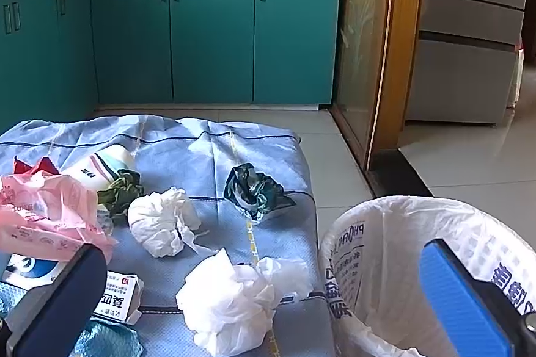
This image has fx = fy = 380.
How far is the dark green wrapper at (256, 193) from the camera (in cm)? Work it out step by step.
Real span: about 5.2 cm
Opposite edges: (241, 211), (272, 177)
Span in the image = sqrt((272 - 241)^2 + (211 - 177)^2) = 46 px
Depth = focal length * real span / span in the image = 380 * 5.2 / 46 = 43.0 cm
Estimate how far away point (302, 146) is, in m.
1.667
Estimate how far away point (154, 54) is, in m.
1.827
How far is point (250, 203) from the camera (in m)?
0.405
